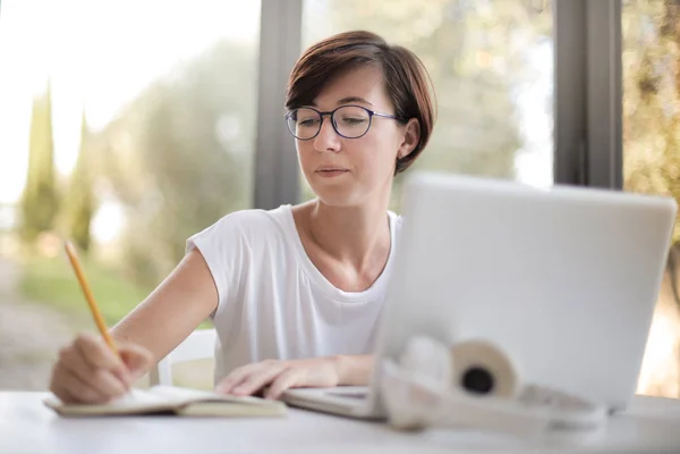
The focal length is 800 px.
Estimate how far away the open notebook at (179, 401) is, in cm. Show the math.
Edge pixels: (43, 399), (281, 403)
True size ≈ 26.9 cm
Size in pixels = √((281 - 43)² + (403 - 399)²) = 238 px
Depth = focal length · true size / size in pixels = 800 · 26.9 / 238 = 90.4 cm
